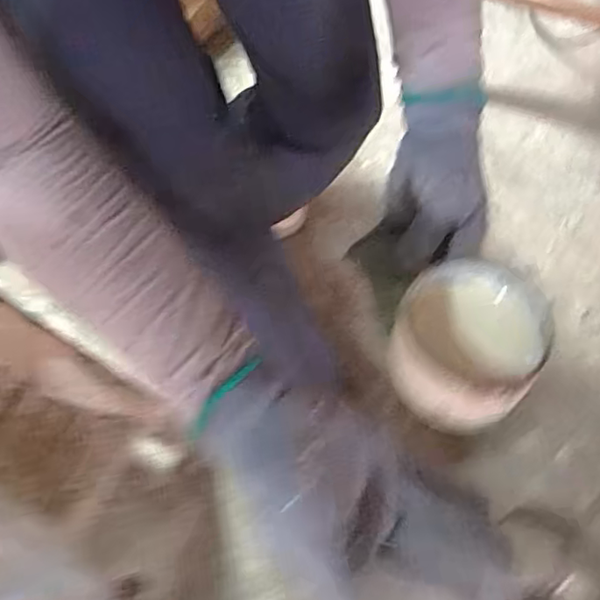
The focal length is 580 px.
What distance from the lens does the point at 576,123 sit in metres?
1.00

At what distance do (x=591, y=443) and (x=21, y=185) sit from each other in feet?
2.42

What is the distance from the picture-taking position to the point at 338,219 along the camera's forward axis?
992 millimetres

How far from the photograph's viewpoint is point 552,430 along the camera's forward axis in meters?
0.79

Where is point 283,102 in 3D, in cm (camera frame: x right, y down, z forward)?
(-1.9, -21.7, 60.6)

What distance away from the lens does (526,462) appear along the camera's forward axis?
0.77 m

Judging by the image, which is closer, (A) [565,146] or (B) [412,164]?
(B) [412,164]

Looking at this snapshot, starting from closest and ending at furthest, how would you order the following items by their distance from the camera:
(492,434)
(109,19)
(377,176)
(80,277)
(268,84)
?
(80,277) → (109,19) → (268,84) → (492,434) → (377,176)

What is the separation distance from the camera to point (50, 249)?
0.29 m

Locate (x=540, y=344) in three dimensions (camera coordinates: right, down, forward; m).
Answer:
(0.132, 0.022, 0.330)

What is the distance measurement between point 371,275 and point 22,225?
22.8 centimetres

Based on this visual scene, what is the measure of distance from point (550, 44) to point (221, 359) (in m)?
1.08

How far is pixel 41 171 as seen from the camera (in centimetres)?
29.1

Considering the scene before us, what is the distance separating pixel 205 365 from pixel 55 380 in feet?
0.68

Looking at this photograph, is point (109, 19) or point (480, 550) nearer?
point (480, 550)

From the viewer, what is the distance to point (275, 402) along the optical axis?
1.026ft

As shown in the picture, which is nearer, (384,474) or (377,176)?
(384,474)

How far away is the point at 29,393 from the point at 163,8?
1.005ft

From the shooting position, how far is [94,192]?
306mm

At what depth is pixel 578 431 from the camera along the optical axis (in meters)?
0.78

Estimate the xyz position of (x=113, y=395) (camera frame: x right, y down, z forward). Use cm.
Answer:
(-17.2, 8.3, 53.4)

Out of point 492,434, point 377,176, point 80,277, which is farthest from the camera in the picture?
point 377,176
